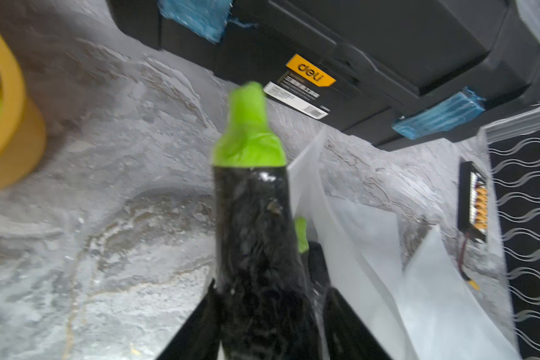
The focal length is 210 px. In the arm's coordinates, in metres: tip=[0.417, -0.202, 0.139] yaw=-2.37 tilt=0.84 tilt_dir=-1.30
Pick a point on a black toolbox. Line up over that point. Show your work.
Black toolbox: at (386, 39)
Spot straight below the gripper: (212, 267)
Gap right in the picture ≈ 0.093 m
Gap up in the picture ≈ 0.166 m
Picture right, in the arm's axes = (cos(yaw), sin(yaw)) = (cos(-2.37), sin(-2.37)) = (-0.717, -0.697)
Picture up, in the arm's axes = (-sin(yaw), cos(yaw)) = (0.697, -0.717)
Move = gap right * picture right + gap up * picture up = 0.093 * (-0.717, -0.697) + 0.166 * (0.697, -0.717) = (0.049, -0.184) m
Target = tip + move = (0.417, -0.202) + (0.049, -0.184) = (0.466, -0.386) m
Length of the move = sqrt(0.049^2 + (-0.184)^2) = 0.190 m
Lined up before the move (within 0.02 m)? 0.190 >= 0.02, so no
